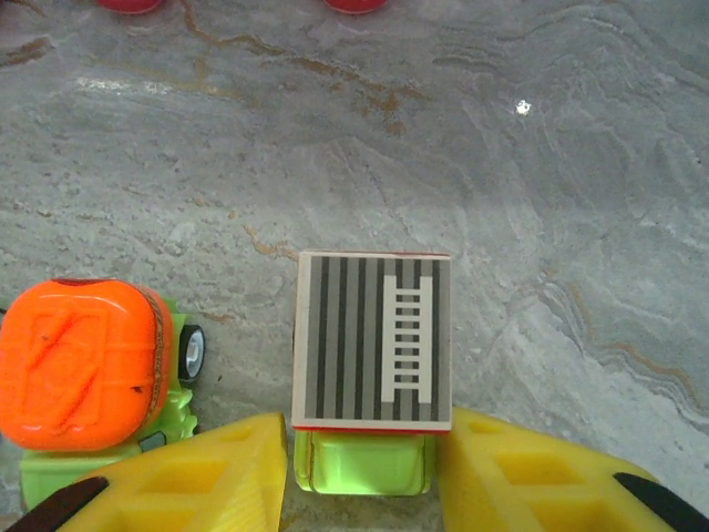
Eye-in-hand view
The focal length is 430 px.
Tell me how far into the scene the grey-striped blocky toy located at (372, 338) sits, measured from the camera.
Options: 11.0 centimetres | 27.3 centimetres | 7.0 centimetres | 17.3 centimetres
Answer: 7.0 centimetres
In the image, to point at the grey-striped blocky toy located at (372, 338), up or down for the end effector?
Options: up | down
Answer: up
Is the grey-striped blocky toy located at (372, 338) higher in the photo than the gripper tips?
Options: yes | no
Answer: yes
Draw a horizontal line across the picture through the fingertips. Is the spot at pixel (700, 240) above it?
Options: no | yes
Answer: yes
